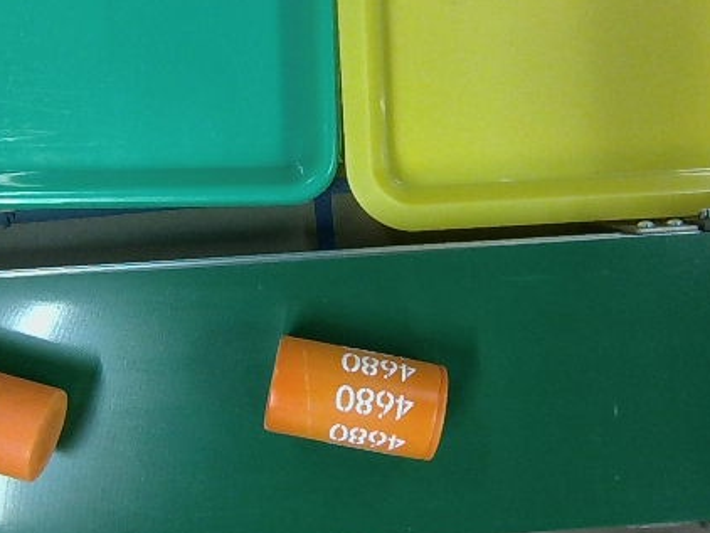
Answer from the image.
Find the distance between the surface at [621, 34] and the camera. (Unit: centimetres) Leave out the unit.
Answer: 44.3
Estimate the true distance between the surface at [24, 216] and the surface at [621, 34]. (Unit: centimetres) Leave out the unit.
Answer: 35.4
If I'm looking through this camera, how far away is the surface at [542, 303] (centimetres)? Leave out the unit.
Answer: 39.1
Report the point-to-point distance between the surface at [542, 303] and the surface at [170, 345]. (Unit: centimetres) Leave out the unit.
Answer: 18.6
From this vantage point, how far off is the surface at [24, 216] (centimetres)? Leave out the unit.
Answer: 44.5
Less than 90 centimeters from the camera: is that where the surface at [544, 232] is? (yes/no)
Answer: yes
